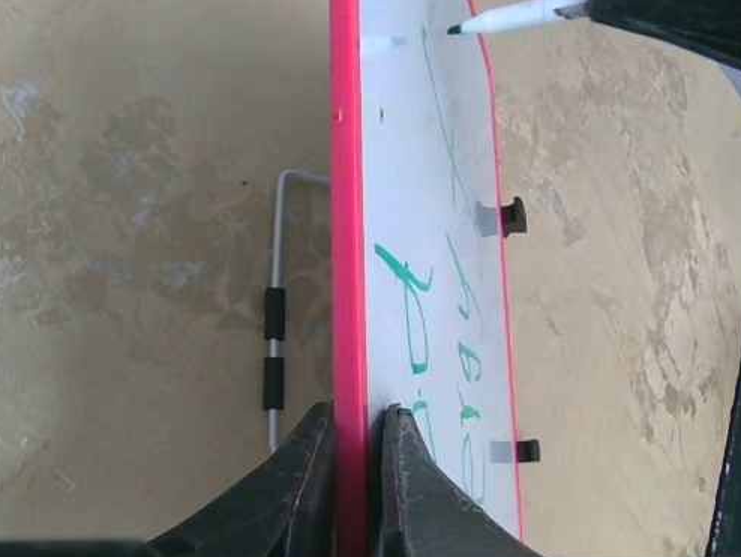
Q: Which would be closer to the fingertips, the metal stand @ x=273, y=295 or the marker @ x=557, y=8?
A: marker
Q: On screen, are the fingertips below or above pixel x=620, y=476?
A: above
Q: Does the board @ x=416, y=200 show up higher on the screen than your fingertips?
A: yes
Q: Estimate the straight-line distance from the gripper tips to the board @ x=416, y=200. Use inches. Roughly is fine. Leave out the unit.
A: 3
